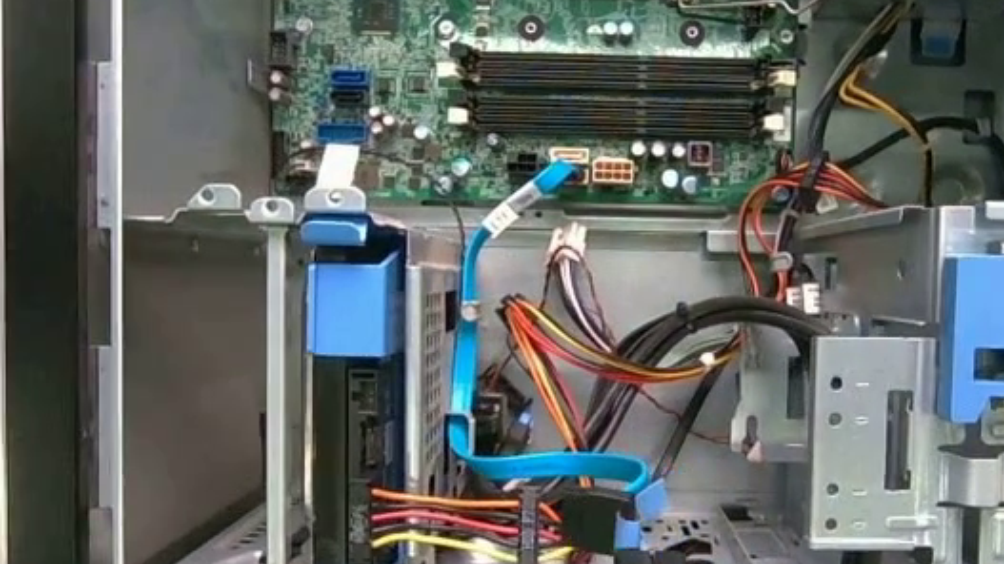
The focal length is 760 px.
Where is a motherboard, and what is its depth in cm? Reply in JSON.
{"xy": [507, 4], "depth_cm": 34.6}
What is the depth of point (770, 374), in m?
0.31
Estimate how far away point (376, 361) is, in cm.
21.6
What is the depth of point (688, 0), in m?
0.34
